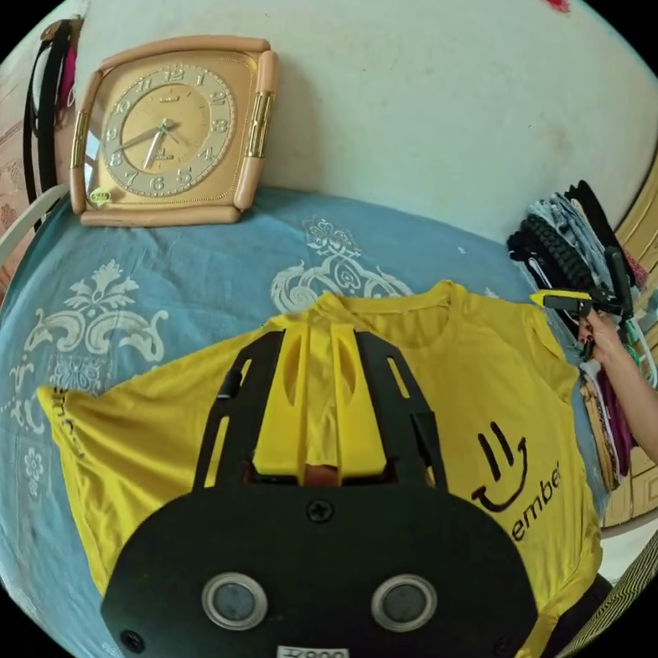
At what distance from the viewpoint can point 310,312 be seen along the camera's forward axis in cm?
29.9

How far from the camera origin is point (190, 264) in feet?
1.047

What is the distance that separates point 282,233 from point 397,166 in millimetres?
379

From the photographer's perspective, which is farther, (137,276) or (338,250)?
(338,250)

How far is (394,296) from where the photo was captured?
0.389m

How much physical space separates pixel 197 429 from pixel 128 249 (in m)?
0.335

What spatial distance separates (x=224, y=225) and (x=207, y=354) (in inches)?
10.57

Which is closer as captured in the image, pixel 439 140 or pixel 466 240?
pixel 439 140

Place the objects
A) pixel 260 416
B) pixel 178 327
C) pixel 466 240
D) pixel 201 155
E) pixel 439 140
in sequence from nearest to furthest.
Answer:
1. pixel 260 416
2. pixel 178 327
3. pixel 201 155
4. pixel 439 140
5. pixel 466 240

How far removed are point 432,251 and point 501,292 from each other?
0.228m

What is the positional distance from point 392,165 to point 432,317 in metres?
0.423

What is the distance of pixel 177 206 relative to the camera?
361 mm

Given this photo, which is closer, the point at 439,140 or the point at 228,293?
the point at 228,293

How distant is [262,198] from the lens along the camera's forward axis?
46.5cm

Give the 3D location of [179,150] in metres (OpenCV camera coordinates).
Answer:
(-0.276, -0.336, 0.310)

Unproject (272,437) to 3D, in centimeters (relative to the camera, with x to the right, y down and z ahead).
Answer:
(-1.7, 3.3, 6.7)

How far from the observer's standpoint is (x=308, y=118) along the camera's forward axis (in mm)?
396

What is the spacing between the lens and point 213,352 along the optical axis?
0.246 meters

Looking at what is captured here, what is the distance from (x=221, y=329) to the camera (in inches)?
10.83

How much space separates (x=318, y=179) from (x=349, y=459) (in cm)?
61.5

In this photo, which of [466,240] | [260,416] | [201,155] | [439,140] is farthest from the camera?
[466,240]

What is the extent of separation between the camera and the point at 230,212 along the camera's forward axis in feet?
1.233

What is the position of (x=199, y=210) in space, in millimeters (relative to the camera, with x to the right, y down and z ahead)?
(-234, -215, 358)
